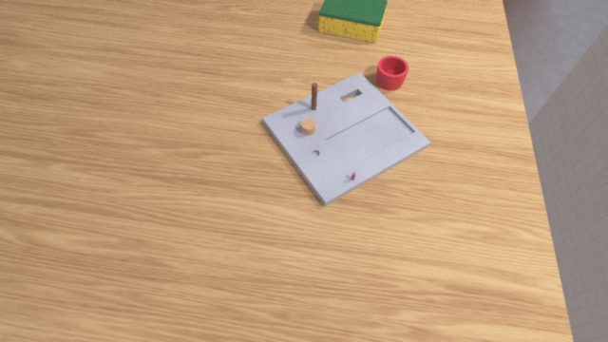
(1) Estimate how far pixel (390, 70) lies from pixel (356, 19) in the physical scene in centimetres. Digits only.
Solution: 9.2
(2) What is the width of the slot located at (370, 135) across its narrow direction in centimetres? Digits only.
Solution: 5.0
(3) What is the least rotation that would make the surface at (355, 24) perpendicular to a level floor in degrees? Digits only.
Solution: 3
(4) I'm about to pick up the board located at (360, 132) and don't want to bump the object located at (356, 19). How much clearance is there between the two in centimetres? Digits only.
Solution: 7.6
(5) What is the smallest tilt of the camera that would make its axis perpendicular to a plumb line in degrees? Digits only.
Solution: 58
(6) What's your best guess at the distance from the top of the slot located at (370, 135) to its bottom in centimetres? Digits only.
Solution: 0.4
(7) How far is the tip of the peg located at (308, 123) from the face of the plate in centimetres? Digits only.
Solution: 1.1
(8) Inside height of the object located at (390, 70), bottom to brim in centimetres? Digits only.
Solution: 2.0
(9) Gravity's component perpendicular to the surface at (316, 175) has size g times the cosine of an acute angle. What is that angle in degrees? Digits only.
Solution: 0
